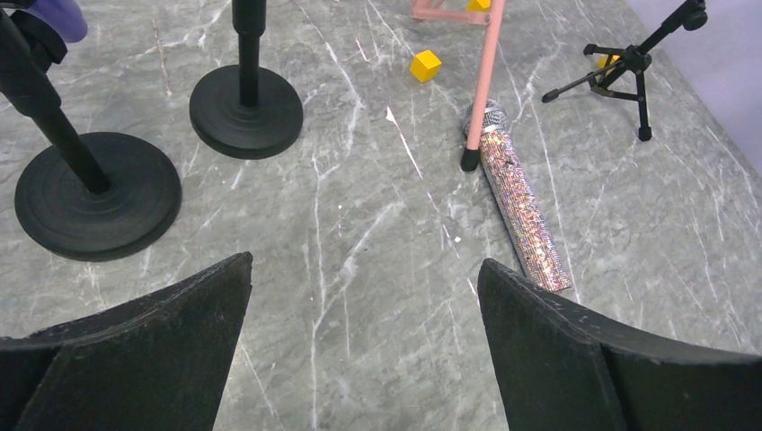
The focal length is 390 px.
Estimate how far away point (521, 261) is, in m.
0.408
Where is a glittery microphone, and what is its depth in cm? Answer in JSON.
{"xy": [533, 244], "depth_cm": 39.6}
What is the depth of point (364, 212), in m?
0.392
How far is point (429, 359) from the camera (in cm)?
34.9
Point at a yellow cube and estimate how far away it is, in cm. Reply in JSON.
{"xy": [424, 67], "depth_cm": 47.1}
